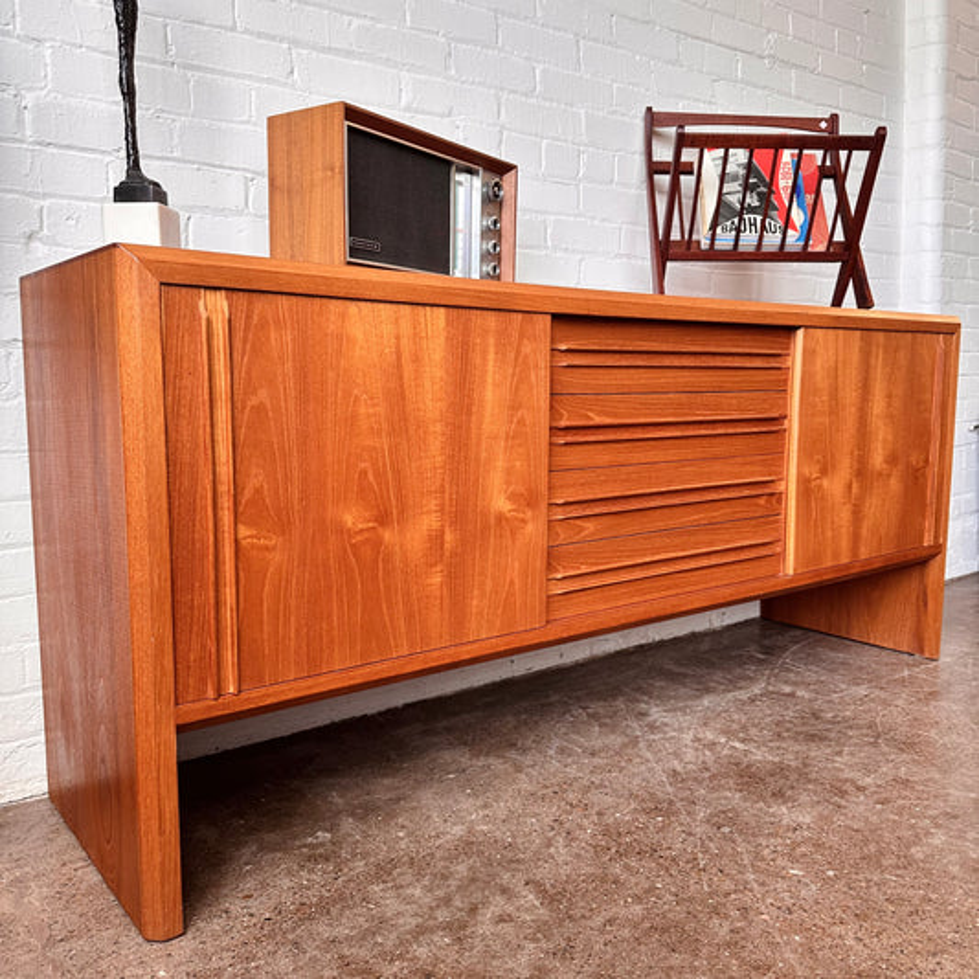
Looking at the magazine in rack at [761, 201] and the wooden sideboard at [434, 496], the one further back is the magazine in rack.
